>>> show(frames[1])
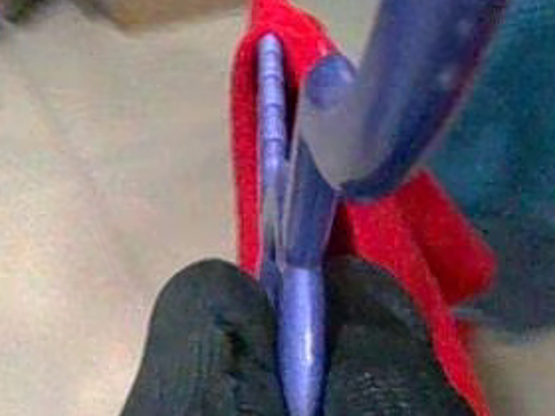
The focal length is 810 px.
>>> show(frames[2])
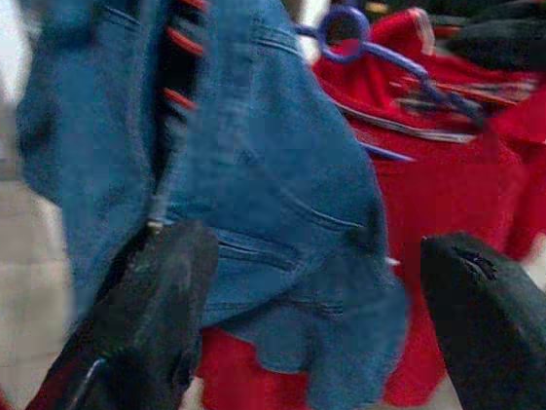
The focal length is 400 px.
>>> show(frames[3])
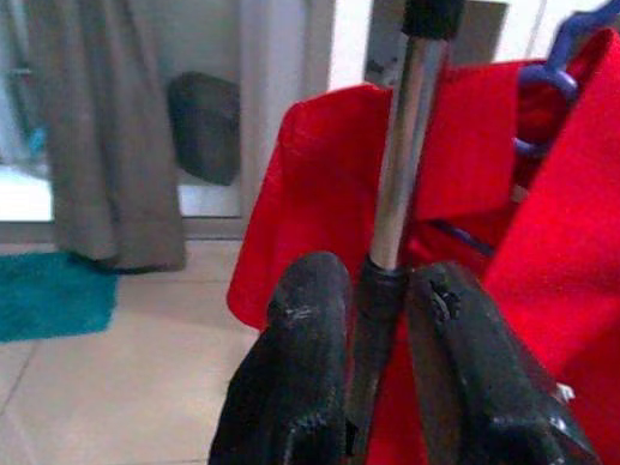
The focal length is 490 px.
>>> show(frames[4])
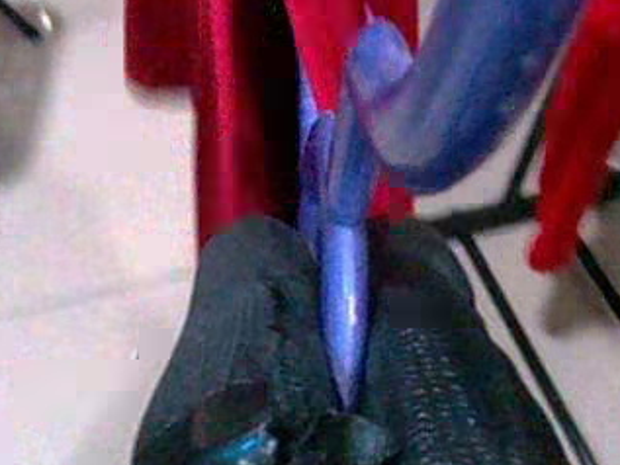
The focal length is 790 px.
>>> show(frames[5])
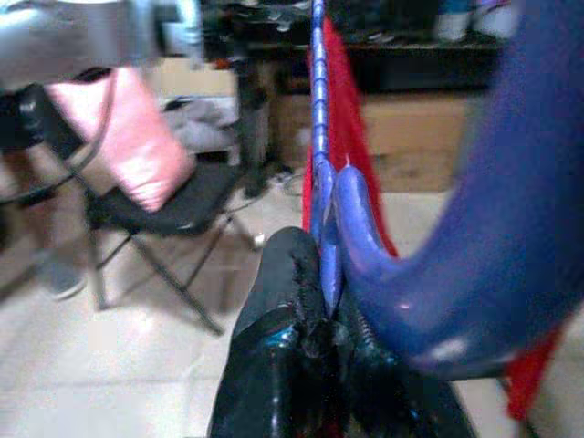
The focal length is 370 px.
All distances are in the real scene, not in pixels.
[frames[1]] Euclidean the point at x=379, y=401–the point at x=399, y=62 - 28 mm
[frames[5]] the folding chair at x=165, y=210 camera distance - 947 mm
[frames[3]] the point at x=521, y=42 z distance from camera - 918 mm
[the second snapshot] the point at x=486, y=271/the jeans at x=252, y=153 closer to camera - The point at x=486, y=271
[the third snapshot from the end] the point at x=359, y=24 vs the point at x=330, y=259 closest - The point at x=330, y=259
